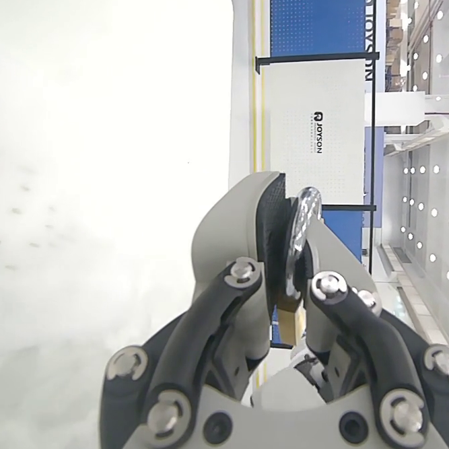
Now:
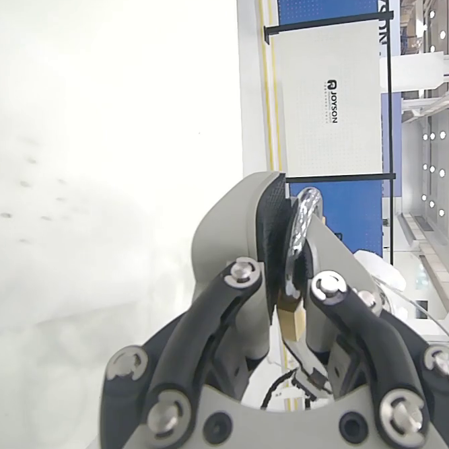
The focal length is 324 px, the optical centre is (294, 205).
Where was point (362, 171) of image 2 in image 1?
[344, 202]
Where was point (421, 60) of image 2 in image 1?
[404, 98]
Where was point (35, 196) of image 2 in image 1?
[25, 223]
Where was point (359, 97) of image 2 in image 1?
[344, 130]
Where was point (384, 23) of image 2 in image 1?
[370, 62]
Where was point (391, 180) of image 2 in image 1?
[372, 211]
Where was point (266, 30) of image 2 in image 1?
[257, 60]
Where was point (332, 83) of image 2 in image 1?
[318, 114]
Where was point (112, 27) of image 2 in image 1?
[113, 62]
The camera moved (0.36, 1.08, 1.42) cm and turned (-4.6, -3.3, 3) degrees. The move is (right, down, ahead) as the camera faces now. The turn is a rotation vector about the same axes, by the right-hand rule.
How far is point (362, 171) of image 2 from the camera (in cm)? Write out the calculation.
Match in image 1: (344, 202)
Lens distortion: small
Corrected for the turn = (344, 202) rotated by (4.6, 3.3, -3) degrees = (363, 173)
Shift in y = 173 - 171 = 2 px, too small to triangulate
Estimated depth ≈ 317.5 cm
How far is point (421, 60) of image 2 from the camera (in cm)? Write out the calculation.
Match in image 1: (404, 98)
Lens distortion: small
Corrected for the turn = (404, 98) rotated by (4.6, 3.3, -3) degrees = (422, 59)
Shift in x = 422 - 421 = 1 px, too small to triangulate
Estimated depth ≈ 736.0 cm
